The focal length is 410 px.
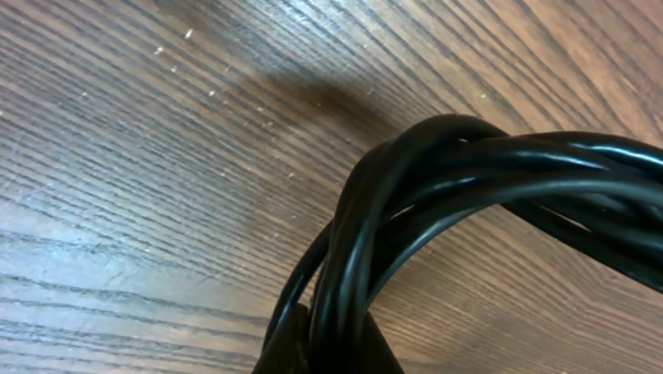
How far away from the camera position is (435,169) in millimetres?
79

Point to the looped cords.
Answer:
(461, 196)

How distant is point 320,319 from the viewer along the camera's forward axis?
0.074 meters

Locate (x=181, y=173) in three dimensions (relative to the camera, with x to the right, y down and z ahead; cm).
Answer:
(-5.4, -0.5, 14.7)

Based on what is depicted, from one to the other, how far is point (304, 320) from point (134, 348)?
0.122 m

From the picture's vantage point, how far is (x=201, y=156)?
146mm

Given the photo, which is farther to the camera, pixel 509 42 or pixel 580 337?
pixel 580 337

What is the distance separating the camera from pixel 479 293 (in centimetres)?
21.0

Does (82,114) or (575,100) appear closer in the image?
(82,114)

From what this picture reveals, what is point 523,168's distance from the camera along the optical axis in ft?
0.254

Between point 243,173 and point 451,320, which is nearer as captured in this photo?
point 243,173

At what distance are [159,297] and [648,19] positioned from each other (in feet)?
0.767

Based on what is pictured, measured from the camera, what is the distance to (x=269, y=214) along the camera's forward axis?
162mm

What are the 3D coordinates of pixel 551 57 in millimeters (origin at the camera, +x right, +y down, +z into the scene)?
(90, -53, 166)

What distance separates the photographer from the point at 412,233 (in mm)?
80

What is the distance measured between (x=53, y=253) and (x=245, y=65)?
0.314 feet

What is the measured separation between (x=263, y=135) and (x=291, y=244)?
0.156 feet

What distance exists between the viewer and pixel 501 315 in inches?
8.68
